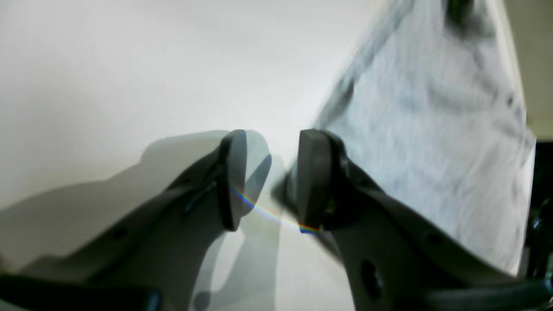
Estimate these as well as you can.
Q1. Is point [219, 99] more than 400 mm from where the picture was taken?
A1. No

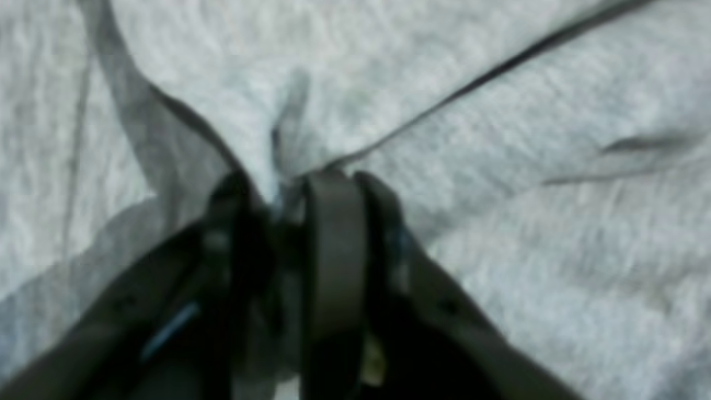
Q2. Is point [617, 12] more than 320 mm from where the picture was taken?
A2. No

